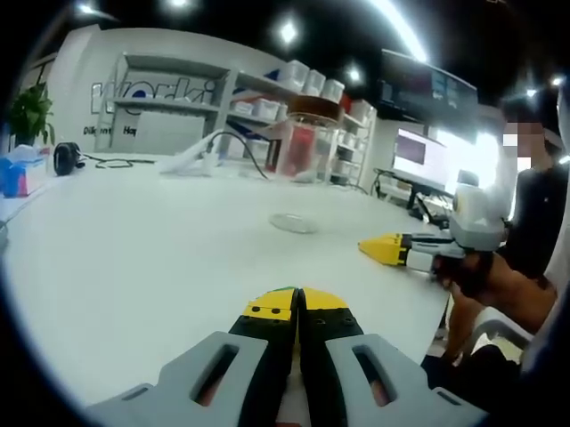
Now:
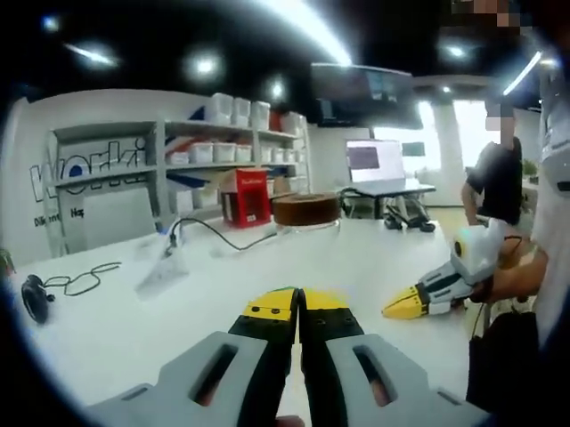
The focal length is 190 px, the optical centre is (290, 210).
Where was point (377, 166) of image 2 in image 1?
[421, 162]
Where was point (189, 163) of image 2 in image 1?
[251, 114]
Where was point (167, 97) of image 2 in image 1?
[246, 52]
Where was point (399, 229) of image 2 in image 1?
[420, 219]
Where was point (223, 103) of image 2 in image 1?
[298, 71]
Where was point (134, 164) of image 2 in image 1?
[198, 102]
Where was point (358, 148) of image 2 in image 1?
[408, 138]
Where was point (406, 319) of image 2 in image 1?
[381, 263]
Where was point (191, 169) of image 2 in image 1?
[251, 121]
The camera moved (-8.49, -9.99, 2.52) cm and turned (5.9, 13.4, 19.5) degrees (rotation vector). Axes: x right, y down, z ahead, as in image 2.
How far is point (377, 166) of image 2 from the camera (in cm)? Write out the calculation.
In image 1: (421, 162)
Lens distortion: too large to triangulate
Depth ≈ 86.1 cm
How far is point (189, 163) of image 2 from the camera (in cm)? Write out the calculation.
In image 1: (251, 114)
Lens distortion: too large to triangulate
Depth ≈ 179.7 cm
